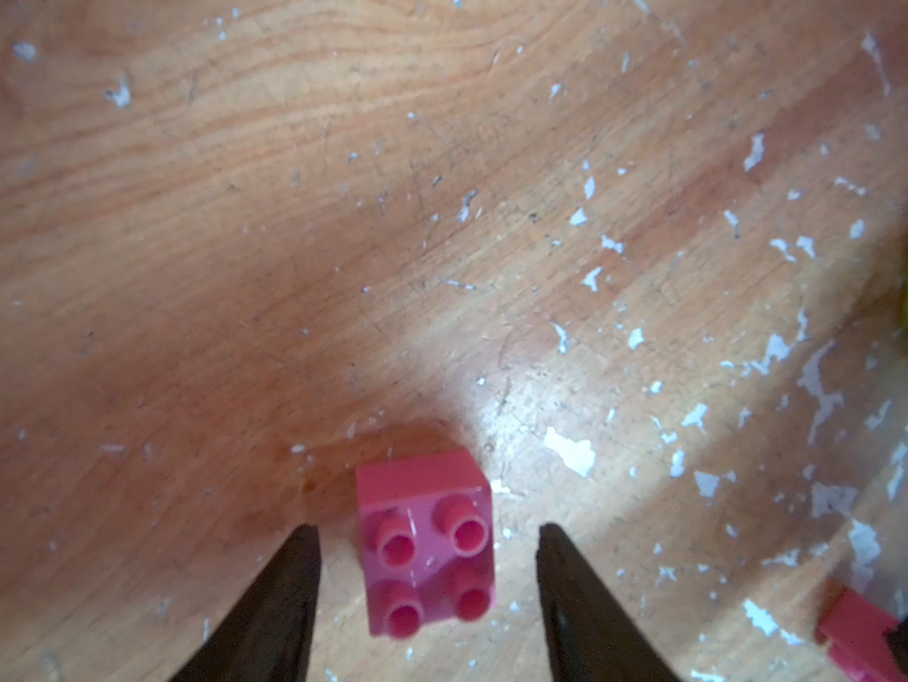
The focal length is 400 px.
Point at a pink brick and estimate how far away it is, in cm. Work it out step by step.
Pixel: (424, 499)
Edges: (360, 552), (492, 535)
Span in pixels = √((492 - 360)² + (552 - 535)²) = 133 px
Actual span ≈ 3.0 cm
Depth = focal length × actual span / span in pixels = 400 × 3.0 / 133 = 9.0 cm
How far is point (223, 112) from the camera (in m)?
0.091
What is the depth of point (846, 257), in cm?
13.4
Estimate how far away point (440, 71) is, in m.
0.099
